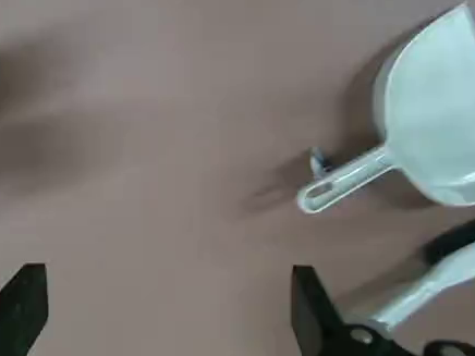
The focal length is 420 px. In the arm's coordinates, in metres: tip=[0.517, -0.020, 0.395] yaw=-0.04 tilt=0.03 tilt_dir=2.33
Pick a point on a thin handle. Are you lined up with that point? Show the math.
Thin handle: pixel (349, 178)
Spot straight below the gripper: (200, 142)
Gap right in the picture ≈ 0.172 m
Gap up in the picture ≈ -0.034 m
Picture right, in the arm's axes = (cos(yaw), sin(yaw)) = (cos(-0.04), sin(-0.04)) = (0.999, -0.040)
Picture up, in the arm's axes = (-sin(yaw), cos(yaw)) = (0.040, 0.999)
Move = gap right × picture right + gap up × picture up = 0.172 × (0.999, -0.040) + (-0.034) × (0.040, 0.999) = (0.170, -0.041) m
Goal = tip + move = (0.517, -0.020) + (0.170, -0.041) = (0.687, -0.061) m
Length of the move = √(0.170² + (-0.041)²) = 0.175 m
Lined up (within 0.02 m)? 0.175 ≥ 0.02, so no
